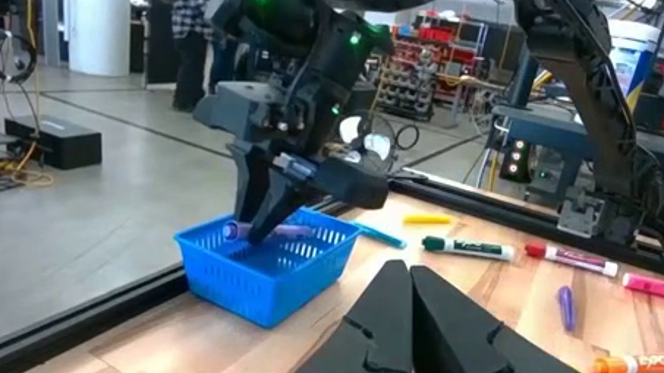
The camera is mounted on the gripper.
(1) I need to know: is point x=122, y=151 over 3.4 m from the camera? (Y/N)
Solution: N
(2) please estimate depth for point x=98, y=319
Use m.
Solution: About 0.3 m
(3) How far is point x=71, y=0 from where the picture was taken? Use m.
Solution: About 3.7 m
(4) Quick one: depth of point x=581, y=341? Use m.
Solution: About 0.4 m
(5) Depth estimate for point x=107, y=21, please. Use m.
Solution: About 3.7 m
